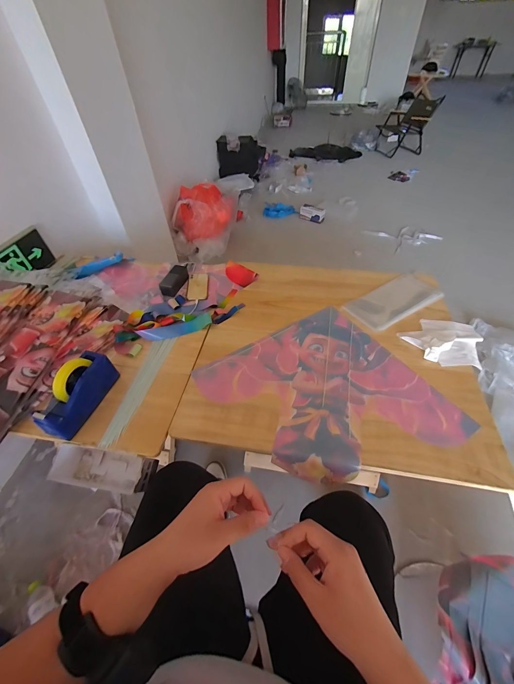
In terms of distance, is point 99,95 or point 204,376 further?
point 99,95

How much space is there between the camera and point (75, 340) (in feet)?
2.748

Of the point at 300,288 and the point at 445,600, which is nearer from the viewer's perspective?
the point at 445,600

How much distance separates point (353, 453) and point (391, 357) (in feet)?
1.053

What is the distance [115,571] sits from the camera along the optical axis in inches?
12.00

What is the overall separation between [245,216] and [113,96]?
1.340 meters

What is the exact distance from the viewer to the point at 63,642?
27.0cm

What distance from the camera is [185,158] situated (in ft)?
7.842

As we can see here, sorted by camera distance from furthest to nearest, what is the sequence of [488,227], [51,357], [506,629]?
1. [488,227]
2. [51,357]
3. [506,629]

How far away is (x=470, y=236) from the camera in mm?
2073

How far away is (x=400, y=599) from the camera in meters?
0.827

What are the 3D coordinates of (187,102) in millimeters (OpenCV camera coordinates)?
(-547, -1884, 2189)

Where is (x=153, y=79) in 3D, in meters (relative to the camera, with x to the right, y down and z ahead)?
(-0.692, -1.754, 1.861)

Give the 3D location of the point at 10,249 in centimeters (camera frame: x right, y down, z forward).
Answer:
(-88.5, -33.5, 100.3)

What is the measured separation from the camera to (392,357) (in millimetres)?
808

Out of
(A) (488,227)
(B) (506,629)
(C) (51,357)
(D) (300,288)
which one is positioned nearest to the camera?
(B) (506,629)

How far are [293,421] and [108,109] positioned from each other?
145.4cm

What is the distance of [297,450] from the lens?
642 millimetres

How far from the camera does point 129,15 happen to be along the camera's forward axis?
5.050 ft

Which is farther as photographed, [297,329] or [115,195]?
[115,195]

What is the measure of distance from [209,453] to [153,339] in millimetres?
542

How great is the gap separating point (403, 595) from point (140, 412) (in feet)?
3.079

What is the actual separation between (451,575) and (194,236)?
6.938ft
